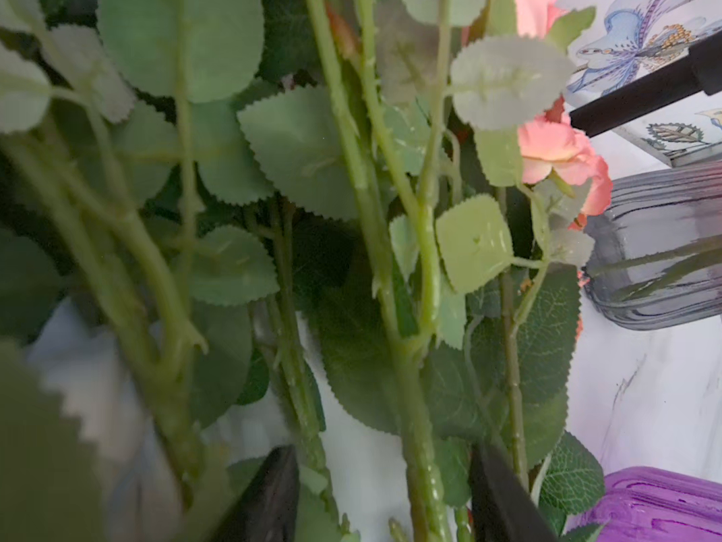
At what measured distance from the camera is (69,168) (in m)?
0.08

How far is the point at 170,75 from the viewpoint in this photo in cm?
9.0

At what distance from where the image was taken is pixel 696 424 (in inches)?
15.74

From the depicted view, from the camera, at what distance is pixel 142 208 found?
0.09 m

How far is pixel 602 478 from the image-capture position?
0.596 feet

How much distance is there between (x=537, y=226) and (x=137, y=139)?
0.407 ft

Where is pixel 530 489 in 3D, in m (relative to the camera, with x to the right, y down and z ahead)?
(0.058, 0.068, 0.159)

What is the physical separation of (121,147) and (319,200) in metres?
0.04

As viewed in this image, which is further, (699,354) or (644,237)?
(699,354)

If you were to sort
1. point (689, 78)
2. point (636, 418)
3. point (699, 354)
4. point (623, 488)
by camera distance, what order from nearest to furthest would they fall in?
point (689, 78)
point (623, 488)
point (636, 418)
point (699, 354)

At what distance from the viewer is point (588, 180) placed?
0.573ft

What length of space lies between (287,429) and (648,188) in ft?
0.88

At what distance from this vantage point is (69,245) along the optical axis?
78mm

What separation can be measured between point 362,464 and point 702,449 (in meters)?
0.38

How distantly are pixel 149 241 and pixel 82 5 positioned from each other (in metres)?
0.05

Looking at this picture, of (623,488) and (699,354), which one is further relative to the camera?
(699,354)

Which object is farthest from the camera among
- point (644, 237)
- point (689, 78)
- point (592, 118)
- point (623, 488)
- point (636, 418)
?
point (636, 418)

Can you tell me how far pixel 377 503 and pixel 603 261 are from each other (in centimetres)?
21.5

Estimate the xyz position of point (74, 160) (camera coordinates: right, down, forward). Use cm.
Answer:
(-4.8, -1.8, 7.8)

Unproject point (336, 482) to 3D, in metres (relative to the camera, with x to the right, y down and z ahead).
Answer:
(-0.008, 0.069, 0.170)

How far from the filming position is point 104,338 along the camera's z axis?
0.08 meters

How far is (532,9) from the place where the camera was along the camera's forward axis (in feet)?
0.42

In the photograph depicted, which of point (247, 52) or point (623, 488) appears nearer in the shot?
point (247, 52)
